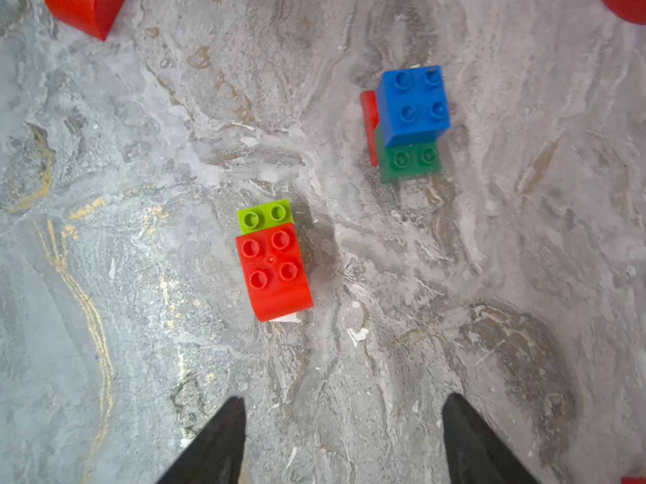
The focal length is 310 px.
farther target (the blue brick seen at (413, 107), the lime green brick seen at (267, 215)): lime green brick
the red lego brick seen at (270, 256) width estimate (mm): 31
